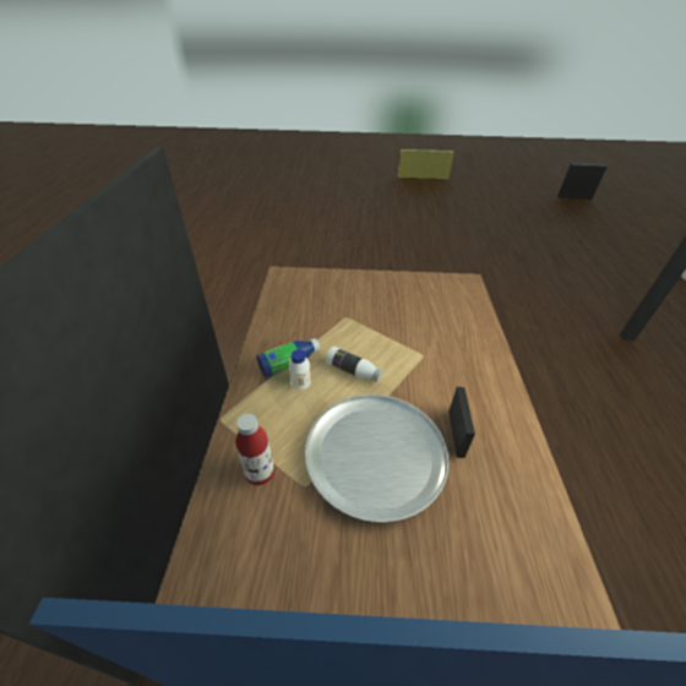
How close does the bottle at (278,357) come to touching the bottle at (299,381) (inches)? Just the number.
0.7
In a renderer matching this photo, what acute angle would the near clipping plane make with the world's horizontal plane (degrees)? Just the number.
47
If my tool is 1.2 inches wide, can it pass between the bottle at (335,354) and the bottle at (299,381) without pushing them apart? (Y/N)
Y
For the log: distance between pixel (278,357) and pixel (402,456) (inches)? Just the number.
13.0
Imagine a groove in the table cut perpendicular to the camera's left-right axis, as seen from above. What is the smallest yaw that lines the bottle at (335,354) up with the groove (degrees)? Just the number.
60
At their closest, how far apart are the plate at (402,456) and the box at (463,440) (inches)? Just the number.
0.8
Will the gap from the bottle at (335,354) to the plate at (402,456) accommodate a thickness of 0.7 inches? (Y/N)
Y
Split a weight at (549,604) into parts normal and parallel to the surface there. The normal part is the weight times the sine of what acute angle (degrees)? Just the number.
90
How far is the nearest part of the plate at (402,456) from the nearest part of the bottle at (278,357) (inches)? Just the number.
5.6
